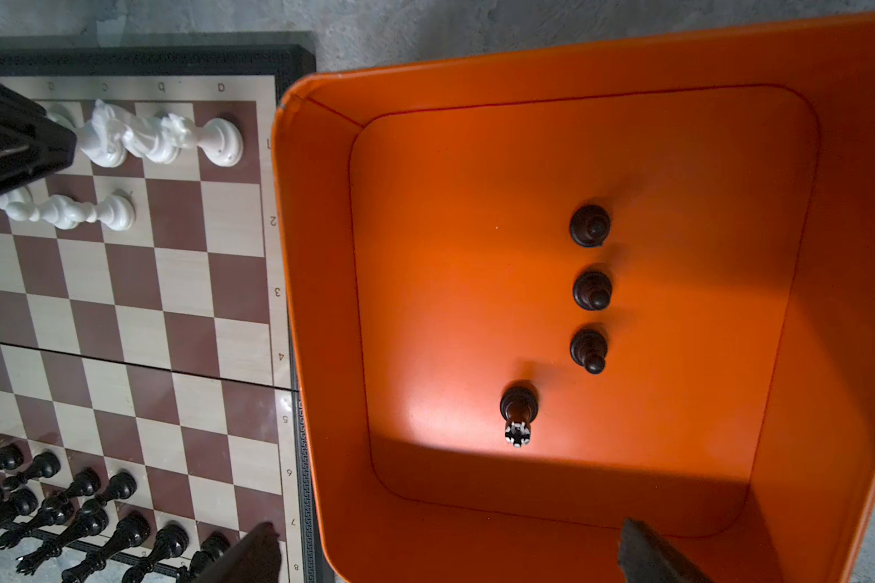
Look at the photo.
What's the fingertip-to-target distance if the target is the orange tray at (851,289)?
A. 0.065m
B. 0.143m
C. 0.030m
B
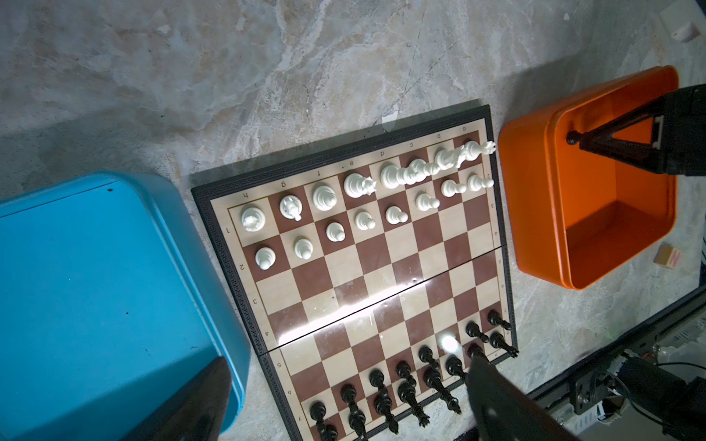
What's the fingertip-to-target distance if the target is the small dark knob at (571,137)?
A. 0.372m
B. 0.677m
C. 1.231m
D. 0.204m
A
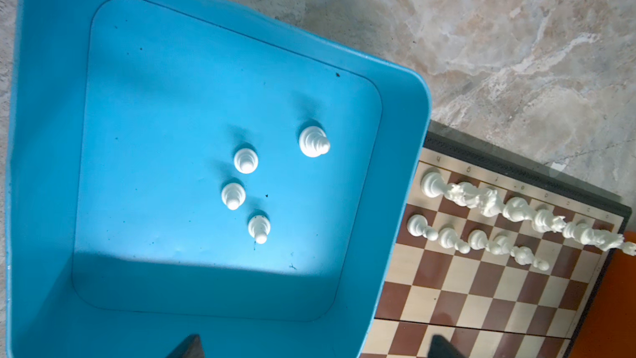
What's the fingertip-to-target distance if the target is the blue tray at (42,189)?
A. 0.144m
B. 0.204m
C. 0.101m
A
